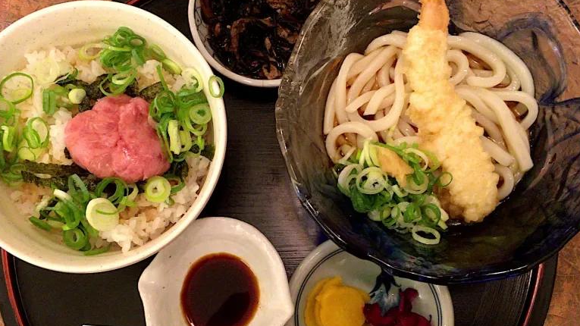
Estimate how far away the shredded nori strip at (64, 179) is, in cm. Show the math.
Edge pixels: (23, 179), (101, 180)
Real size ~ 4.4 cm
Size in pixels = sqrt((101 - 23)**2 + (180 - 179)**2) = 78 px
Focal length ~ 530 px
Depth = focal length * real size / size in pixels = 530 * 4.4 / 78 = 29.9 cm
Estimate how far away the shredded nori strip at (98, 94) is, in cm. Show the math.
Edge pixels: (78, 105), (138, 88)
Real size ~ 3.6 cm
Size in pixels = sqrt((138 - 78)**2 + (105 - 88)**2) = 62 px
Depth = focal length * real size / size in pixels = 530 * 3.6 / 62 = 30.8 cm
